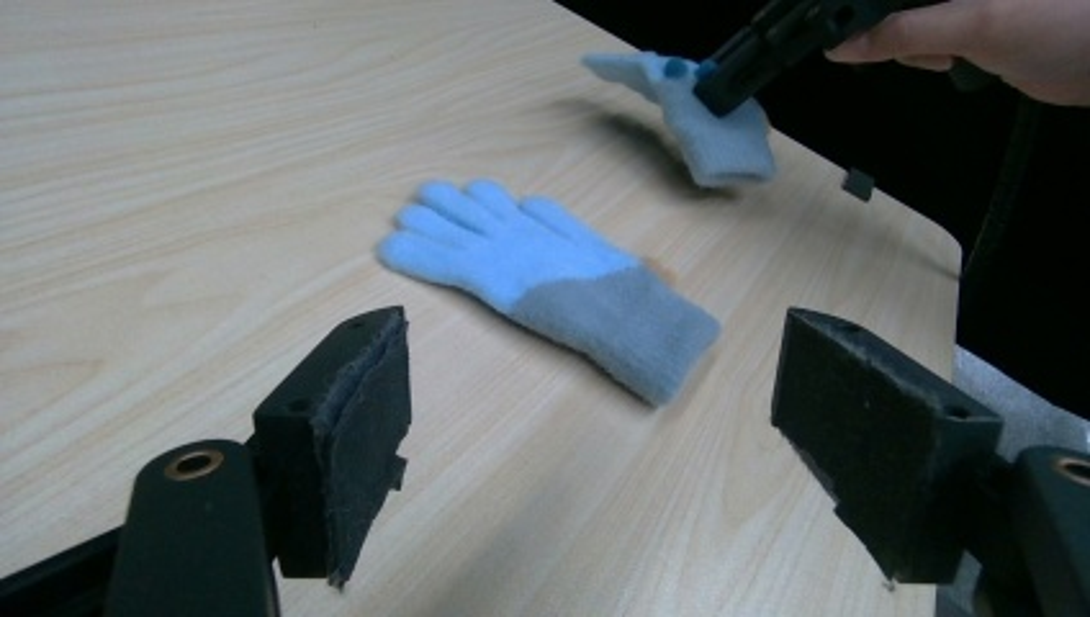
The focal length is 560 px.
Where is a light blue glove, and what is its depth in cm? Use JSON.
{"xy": [482, 242], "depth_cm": 22.3}
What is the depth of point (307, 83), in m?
0.282
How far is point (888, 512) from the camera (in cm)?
7.5
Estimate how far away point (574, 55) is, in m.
0.426
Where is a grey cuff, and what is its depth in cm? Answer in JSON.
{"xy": [615, 314], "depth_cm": 20.8}
